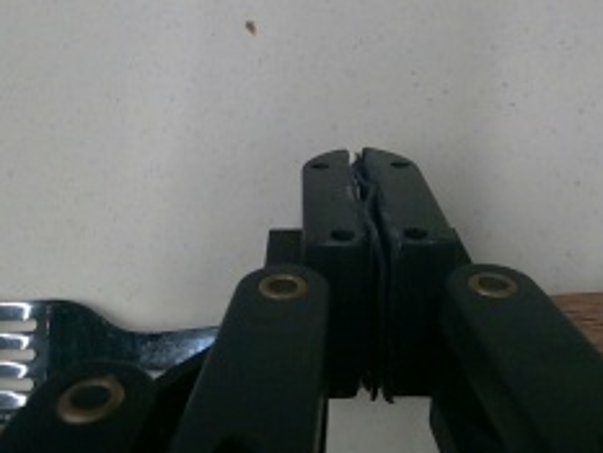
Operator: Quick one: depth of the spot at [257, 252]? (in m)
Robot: about 0.114 metres
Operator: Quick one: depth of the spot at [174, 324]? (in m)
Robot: about 0.116 metres
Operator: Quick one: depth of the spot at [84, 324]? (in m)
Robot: about 0.122 metres
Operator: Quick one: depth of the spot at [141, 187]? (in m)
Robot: about 0.125 metres
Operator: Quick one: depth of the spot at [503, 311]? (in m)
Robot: about 0.066 metres
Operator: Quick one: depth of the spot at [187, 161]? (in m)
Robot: about 0.122 metres
